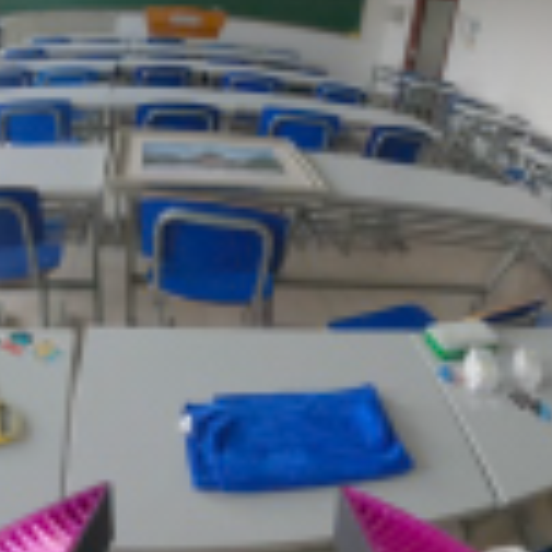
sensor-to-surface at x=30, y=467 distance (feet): 1.7
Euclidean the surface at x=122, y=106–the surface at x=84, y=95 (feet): 0.9
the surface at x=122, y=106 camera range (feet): 6.8
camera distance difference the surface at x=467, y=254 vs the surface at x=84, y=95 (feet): 3.5
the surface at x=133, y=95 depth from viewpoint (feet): 7.3
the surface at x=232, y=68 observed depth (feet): 10.2
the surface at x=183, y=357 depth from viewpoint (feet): 2.5
